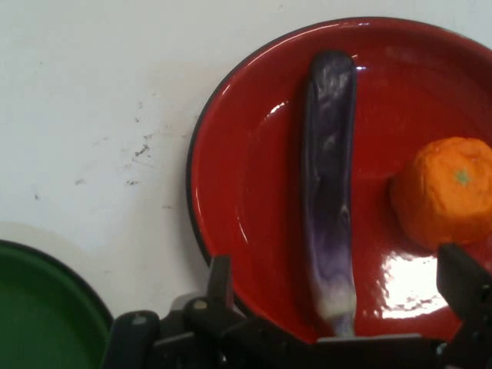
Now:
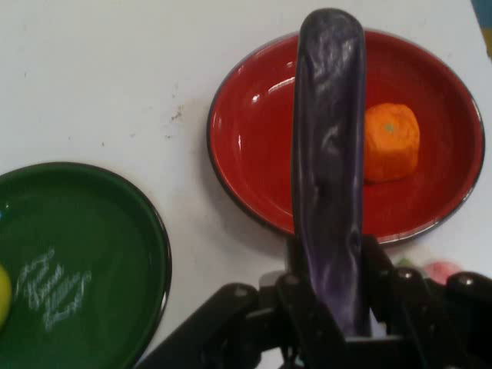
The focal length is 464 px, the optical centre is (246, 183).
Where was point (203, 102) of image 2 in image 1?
[179, 129]
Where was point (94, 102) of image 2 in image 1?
[23, 133]
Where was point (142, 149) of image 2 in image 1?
[94, 203]
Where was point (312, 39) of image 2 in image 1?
moved
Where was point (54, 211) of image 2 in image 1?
out of view
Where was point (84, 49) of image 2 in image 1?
[10, 54]
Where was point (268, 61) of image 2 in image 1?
[270, 71]
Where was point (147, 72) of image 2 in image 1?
[99, 86]
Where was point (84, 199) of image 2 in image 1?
[6, 291]
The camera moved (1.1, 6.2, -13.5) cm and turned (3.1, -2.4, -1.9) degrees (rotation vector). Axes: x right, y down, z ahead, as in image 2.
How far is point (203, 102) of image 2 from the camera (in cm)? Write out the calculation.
In image 1: (179, 129)
Lens distortion: small
Corrected for the turn = (179, 129) rotated by (-3.1, 2.4, 1.9) degrees = (200, 153)
Disparity in y = 153 - 102 = 51 px
Pixels from centre = 153 - 183 = -30 px
Depth = (focal length * move down - pixels from centre * move ahead) / disparity = (464 * 6.2 - (-30) * (-13.5)) / 51 = (2876.8 - 405) / 51 = 2471.8 / 51 = 48.5 cm
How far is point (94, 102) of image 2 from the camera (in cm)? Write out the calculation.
In image 1: (23, 133)
Lens distortion: small
Corrected for the turn = (23, 133) rotated by (-3.1, 2.4, 1.9) degrees = (49, 152)
Disparity in y = 152 - 102 = 50 px
Pixels from centre = 152 - 183 = -31 px
Depth = (focal length * move down - pixels from centre * move ahead) / disparity = (464 * 6.2 - (-31) * (-13.5)) / 50 = (2876.8 - 418.5) / 50 = 2458.3 / 50 = 49.2 cm
